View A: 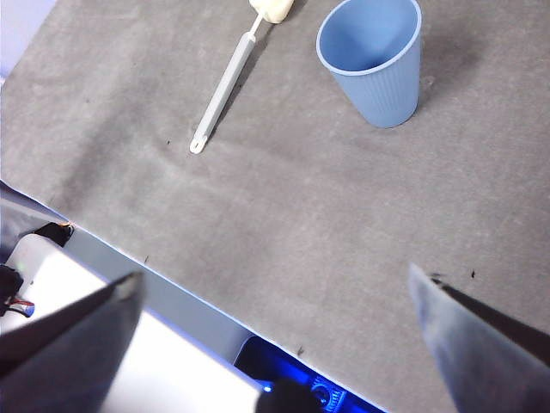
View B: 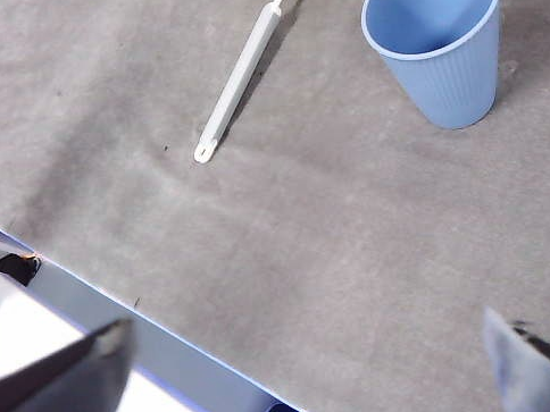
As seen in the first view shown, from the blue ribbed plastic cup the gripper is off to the left.
